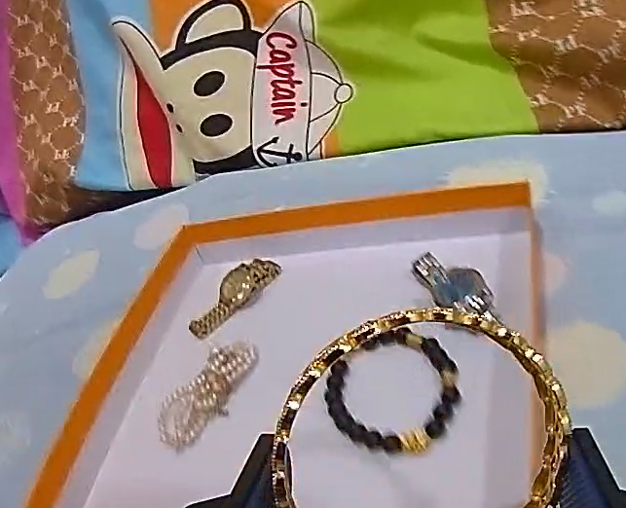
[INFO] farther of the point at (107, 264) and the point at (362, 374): point at (107, 264)
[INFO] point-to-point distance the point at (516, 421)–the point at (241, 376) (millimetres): 136
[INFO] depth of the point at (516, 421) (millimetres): 217
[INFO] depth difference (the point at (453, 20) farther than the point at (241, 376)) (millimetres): 161
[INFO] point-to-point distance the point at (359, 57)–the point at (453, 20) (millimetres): 82
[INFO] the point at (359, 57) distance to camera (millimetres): 480
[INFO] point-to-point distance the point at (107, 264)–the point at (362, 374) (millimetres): 245
